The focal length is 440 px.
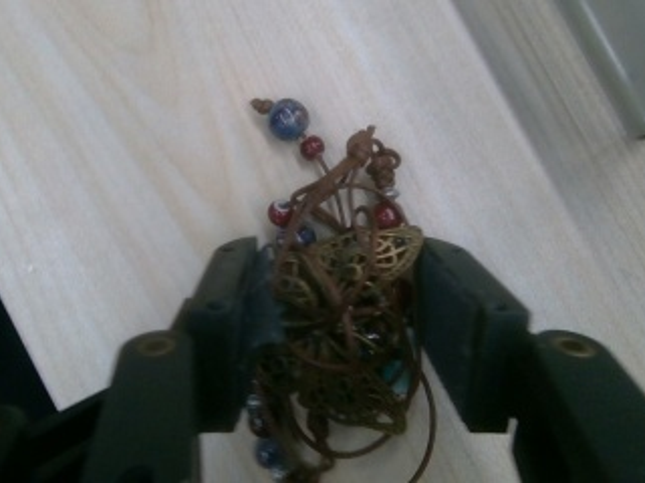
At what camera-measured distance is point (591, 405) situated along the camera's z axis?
0.183ft

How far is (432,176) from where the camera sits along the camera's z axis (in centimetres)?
11.2

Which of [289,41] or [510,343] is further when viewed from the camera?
[289,41]

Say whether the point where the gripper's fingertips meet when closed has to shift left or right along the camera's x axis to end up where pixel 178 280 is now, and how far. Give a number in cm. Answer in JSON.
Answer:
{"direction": "left", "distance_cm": 3.8}

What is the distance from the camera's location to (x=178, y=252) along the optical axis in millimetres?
109

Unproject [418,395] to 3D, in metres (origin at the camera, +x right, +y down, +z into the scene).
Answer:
(0.021, 0.034, 0.098)

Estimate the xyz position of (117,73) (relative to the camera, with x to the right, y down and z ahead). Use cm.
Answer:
(-5.3, -4.3, 10.9)

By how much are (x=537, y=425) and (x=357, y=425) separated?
3.6cm

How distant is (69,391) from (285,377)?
2.38 inches

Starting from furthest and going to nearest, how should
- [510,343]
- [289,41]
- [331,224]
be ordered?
[289,41] > [331,224] > [510,343]

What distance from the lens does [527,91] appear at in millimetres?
114

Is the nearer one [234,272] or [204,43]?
[234,272]

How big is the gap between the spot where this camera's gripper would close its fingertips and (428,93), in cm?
5.1

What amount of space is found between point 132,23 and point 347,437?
0.11 m

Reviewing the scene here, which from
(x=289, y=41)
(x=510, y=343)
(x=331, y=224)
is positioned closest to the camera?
(x=510, y=343)

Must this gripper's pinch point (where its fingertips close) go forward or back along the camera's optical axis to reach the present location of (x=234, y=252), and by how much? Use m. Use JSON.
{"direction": "back", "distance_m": 0.026}

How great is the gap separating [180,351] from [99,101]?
0.08 meters

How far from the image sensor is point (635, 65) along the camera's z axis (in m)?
0.12

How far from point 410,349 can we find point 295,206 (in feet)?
0.12

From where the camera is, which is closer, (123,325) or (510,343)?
(510,343)

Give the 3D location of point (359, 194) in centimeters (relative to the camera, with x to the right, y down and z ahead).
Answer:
(0.8, -1.0, 9.3)

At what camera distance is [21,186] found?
107 millimetres

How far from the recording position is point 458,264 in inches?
3.26

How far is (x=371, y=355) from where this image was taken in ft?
0.28

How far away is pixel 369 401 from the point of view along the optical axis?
87 millimetres

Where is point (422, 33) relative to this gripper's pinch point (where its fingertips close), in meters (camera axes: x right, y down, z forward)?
(0.024, -0.060, 0.001)

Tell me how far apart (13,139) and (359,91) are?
0.296 feet
